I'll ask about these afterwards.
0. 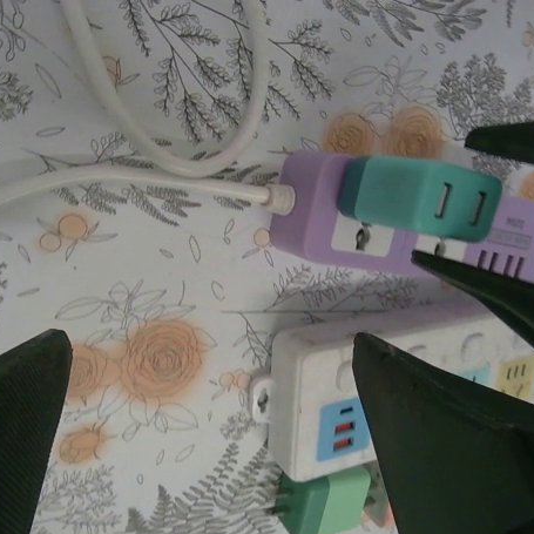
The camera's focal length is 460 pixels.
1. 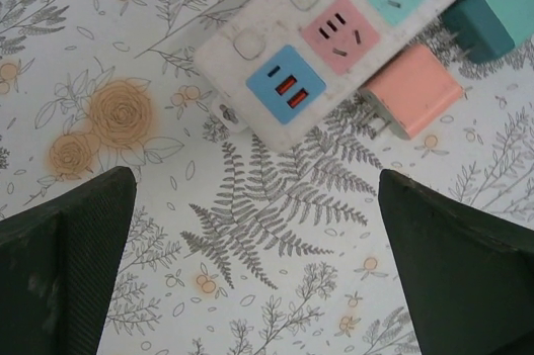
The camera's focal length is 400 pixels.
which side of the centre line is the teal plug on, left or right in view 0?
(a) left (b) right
(b) right
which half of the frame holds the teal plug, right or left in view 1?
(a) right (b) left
(a) right
